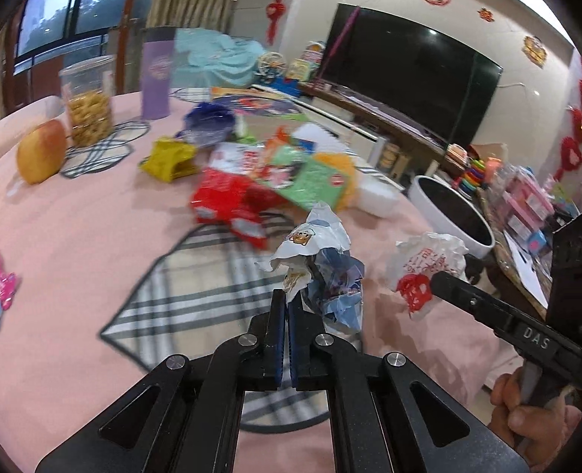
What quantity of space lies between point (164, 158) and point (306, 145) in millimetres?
182

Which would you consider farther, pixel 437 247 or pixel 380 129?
pixel 380 129

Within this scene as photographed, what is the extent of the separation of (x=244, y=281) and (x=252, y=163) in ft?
0.455

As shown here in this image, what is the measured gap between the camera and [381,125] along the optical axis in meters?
1.271

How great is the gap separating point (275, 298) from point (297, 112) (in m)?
0.411

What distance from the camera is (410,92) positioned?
1147 mm

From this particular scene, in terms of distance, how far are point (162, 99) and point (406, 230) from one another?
490 millimetres

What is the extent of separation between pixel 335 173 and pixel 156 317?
0.189m

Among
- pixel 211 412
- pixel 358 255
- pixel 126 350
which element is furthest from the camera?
pixel 358 255

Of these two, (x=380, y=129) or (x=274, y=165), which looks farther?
(x=380, y=129)

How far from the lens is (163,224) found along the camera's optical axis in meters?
0.196

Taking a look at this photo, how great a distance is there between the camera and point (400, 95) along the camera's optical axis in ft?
3.966

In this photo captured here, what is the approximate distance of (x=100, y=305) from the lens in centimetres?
12.5

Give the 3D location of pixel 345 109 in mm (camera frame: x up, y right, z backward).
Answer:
(846, 368, -1360)

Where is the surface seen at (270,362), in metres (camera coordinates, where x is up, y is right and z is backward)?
(-0.042, -0.007, -0.070)

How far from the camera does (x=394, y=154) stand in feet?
4.324

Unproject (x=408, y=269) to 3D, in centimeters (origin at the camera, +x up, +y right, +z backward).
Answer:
(-2.5, 9.1, -16.3)

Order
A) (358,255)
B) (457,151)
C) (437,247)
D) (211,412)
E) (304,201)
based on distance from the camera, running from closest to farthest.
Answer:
(211,412) → (437,247) → (304,201) → (358,255) → (457,151)

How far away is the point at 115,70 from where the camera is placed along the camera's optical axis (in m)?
1.442

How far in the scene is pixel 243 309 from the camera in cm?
16.4

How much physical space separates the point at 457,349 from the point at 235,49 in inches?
90.91

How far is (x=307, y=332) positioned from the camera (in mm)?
85

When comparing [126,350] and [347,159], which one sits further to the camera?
[347,159]
